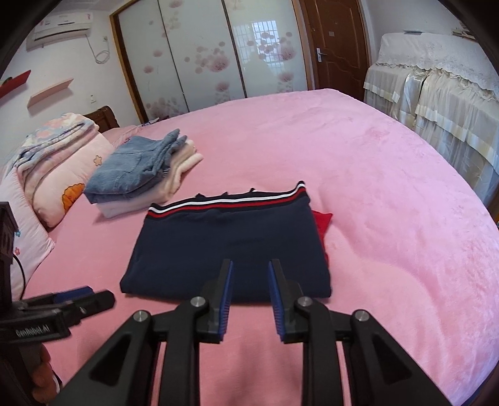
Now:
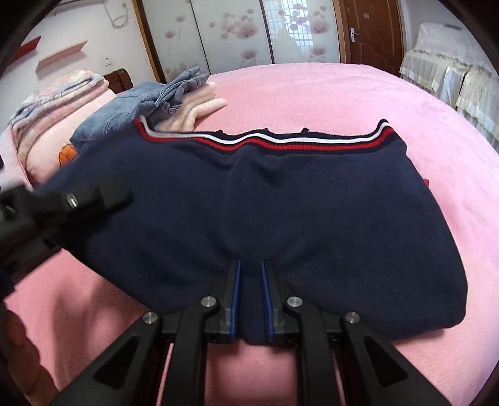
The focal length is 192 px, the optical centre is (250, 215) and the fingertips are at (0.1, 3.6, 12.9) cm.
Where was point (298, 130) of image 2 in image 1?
[247, 190]
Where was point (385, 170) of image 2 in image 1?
[296, 217]
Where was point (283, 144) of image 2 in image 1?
[236, 203]
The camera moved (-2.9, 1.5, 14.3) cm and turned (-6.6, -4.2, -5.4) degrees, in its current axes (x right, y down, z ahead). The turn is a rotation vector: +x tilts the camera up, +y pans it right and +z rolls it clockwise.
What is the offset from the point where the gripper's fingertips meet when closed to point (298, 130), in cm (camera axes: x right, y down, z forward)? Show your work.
Match in image 1: (247, 190)
Lens distortion: too large to triangulate
Depth by eye ≈ 23.5 cm
Right of the camera ≈ 6.4 cm
Down from the camera ≈ -11.5 cm
From the fingertips = (right, down, depth) - fingertips = (6.4, -11.5, 23.5) - (0.1, 3.6, 12.9) = (6.3, -15.1, 10.6) cm
Between the fingers? no
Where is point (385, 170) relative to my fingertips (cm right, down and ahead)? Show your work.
Match in image 1: (296, 217)
Lens distortion: too large to triangulate
Depth by eye ≈ 12.4 cm
Right of the camera ≈ 11.0 cm
Down from the camera ≈ -3.7 cm
From the fingertips = (right, down, depth) - fingertips = (11.0, -3.7, 12.4) - (0.1, 3.6, 12.9) = (10.9, -7.3, -0.5) cm
Between the fingers? no
